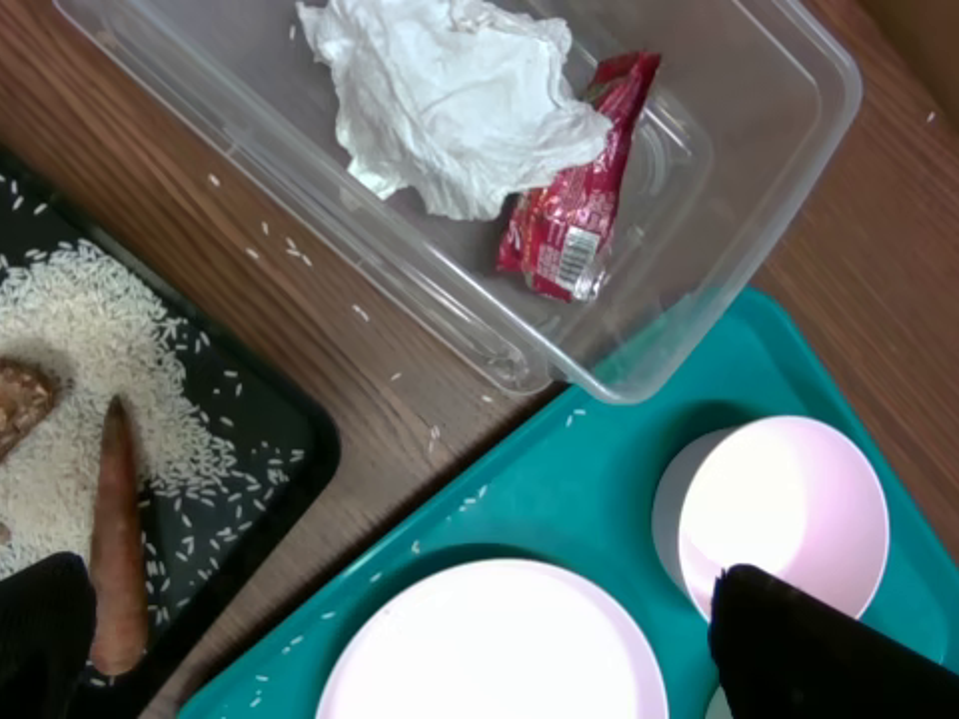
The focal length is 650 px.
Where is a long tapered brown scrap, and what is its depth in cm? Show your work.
Location: (118, 530)
Opposite edges: (118, 398), (118, 676)
Size in pixels = 676 - 398 = 278 px
Real size ≈ 12.5 cm
Depth = focal length × real size / size in pixels = 650 × 12.5 / 278 = 29.2 cm
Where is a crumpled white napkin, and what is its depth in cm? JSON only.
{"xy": [444, 100], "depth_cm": 30.0}
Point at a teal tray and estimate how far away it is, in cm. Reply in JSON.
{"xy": [566, 470], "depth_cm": 35.5}
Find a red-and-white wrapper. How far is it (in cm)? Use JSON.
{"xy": [576, 190], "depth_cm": 33.1}
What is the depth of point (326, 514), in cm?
33.3
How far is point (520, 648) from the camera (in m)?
0.341
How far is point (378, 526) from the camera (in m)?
0.337
